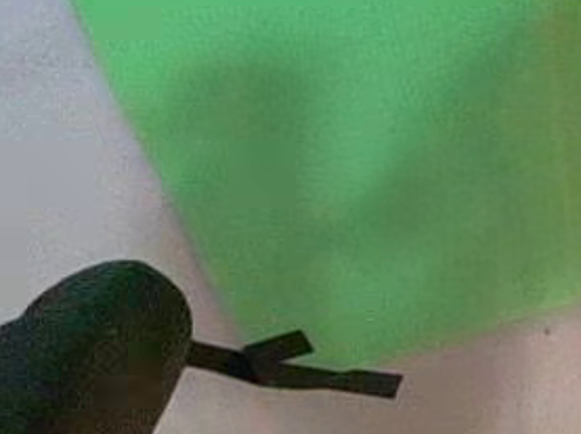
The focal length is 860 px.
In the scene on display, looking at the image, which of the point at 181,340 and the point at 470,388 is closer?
the point at 181,340

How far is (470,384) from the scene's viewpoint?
420 mm

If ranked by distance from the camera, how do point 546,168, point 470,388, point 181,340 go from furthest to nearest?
point 470,388 → point 546,168 → point 181,340

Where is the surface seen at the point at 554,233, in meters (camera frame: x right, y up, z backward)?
(0.116, -0.007, -0.369)

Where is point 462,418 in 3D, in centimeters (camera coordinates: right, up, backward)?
(8.9, -10.4, -43.4)

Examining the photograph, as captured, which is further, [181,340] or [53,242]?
[53,242]

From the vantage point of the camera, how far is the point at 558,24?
312mm

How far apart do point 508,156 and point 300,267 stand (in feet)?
0.33

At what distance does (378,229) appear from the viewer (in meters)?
0.36

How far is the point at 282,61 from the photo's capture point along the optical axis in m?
0.32

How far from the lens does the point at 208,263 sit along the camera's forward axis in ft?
1.20

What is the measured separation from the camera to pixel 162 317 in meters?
0.10

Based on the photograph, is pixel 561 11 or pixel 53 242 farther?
pixel 53 242

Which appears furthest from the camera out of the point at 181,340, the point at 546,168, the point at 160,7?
the point at 546,168

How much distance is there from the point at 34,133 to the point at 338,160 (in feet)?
0.38

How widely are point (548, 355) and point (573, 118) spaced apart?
134mm

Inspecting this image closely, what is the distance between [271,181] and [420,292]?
0.09m

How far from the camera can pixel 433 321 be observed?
393 millimetres

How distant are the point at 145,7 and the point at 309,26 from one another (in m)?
0.06

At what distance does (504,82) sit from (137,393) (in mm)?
266

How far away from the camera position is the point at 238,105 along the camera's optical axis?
326mm

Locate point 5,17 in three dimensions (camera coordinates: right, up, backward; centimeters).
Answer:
(-9.6, 6.8, -30.3)

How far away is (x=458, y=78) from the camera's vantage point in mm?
324
